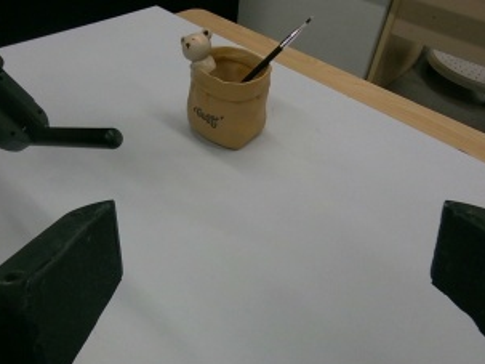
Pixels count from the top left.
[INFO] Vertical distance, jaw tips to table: 14.9 centimetres
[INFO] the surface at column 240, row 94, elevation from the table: 6.7 centimetres
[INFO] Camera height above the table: 23.4 centimetres
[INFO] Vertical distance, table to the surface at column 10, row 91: 11.4 centimetres
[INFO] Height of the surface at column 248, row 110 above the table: 4.7 centimetres
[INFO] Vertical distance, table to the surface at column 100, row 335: 0.0 centimetres
